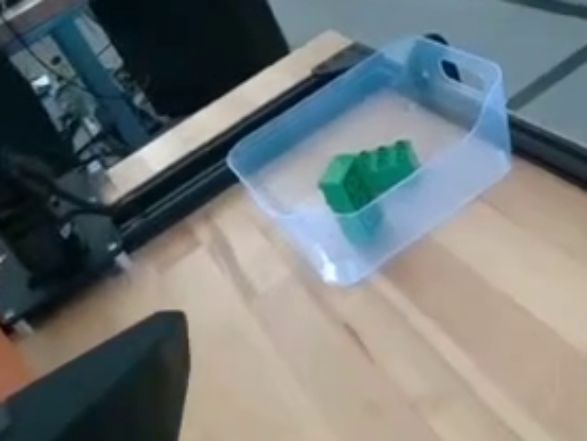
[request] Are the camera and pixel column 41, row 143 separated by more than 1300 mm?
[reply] No
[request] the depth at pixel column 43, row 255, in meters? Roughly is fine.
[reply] Around 0.63 m.
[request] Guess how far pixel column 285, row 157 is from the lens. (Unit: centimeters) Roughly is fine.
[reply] It's 63 cm away.
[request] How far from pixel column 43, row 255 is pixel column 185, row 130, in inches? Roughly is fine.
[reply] The distance is about 9 in.
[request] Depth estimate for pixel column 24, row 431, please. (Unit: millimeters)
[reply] The depth is 68 mm.
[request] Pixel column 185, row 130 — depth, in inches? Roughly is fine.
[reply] Approximately 31 in.
